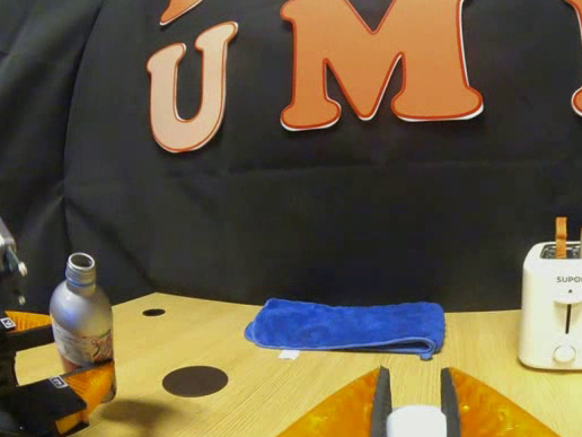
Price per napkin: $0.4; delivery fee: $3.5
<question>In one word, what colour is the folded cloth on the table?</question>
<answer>Blue</answer>
<question>Please tell me the depth of the point at (451, 294) as seen from the camera. Measure in inches.</question>
<answer>23 inches</answer>
<question>Tell me the distance from the viewpoint to the point near (416, 429). Measure in inches.</question>
<answer>4 inches</answer>
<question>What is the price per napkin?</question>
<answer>$0.4 per napkin</answer>
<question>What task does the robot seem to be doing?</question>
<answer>It seems to be handling an open bottle and a small white object, perhaps its cap.</answer>
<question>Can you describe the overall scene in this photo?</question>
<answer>A light wood table stands in front of a black fabric backdrop decorated with large orange letters. On it are a silvery bottle, a folded blue towel and a white toaster. Robot grippers with orange fingers reach in from the left and the bottom, and the one at the bottom has a white object between its fingers.</answer>
